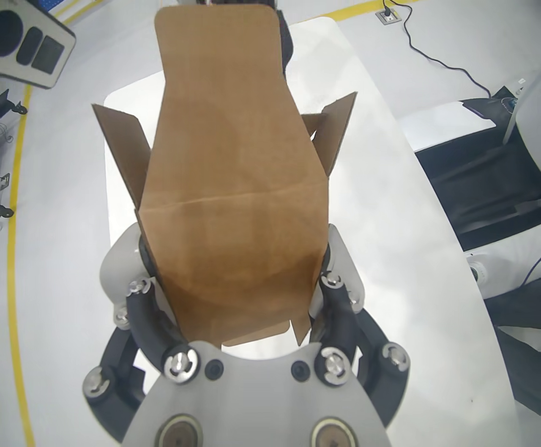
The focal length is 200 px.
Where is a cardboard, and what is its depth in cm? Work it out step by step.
Pixel: (231, 205)
Edge pixels: (111, 151), (327, 192)
Size in the image = √((327 - 111)² + (192 - 151)²) = 220 px
Real size ≈ 9.0 cm
Distance = focal length × real size / size in the image = 200 × 9.0 / 220 = 8.2 cm
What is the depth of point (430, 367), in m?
0.273
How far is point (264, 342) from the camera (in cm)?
31.3
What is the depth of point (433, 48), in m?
0.999
